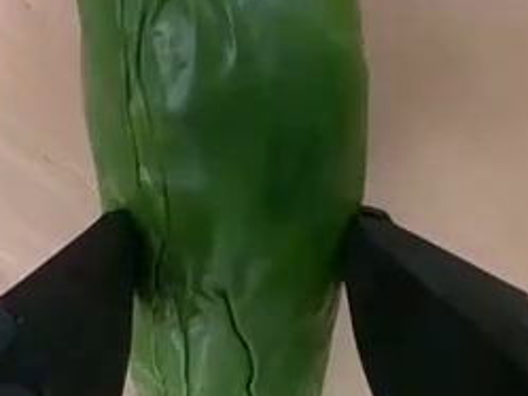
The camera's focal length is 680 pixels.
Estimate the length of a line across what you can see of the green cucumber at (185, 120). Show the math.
Real span ≈ 4.0 cm
Opposite edges: (88, 122), (366, 117)
Apparent span = sqrt((366 - 88)^2 + (122 - 117)^2) = 278 px
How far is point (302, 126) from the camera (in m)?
0.091
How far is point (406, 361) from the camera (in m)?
0.084
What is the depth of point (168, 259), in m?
0.097
